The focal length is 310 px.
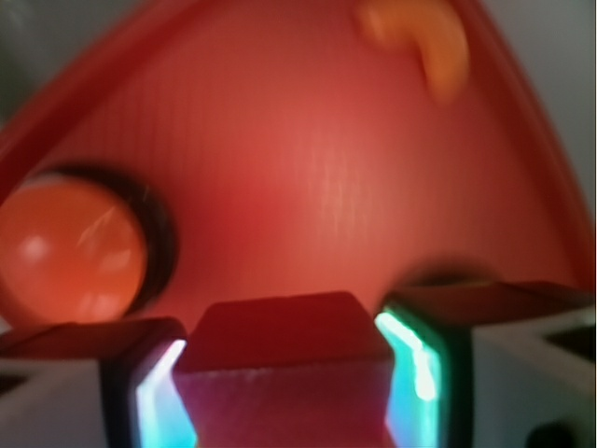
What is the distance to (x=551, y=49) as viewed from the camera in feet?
0.52

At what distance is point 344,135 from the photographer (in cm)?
15.8

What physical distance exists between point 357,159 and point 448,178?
0.172 feet

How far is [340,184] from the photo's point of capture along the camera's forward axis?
0.16 meters

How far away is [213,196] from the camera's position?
0.515 ft

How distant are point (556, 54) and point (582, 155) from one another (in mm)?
63

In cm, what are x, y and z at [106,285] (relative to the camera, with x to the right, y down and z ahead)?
(-7.7, 2.5, 13.1)

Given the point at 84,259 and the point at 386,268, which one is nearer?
the point at 84,259

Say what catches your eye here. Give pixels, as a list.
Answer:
- red block [290, 359]

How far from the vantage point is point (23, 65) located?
16.4cm

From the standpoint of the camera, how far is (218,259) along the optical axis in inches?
6.38

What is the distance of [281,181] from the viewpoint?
159 millimetres

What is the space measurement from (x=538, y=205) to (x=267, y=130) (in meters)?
0.17

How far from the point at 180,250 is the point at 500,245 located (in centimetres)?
18.2

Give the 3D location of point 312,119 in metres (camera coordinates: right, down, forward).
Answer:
(0.014, -0.056, 0.156)

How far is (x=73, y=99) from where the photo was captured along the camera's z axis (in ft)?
0.46
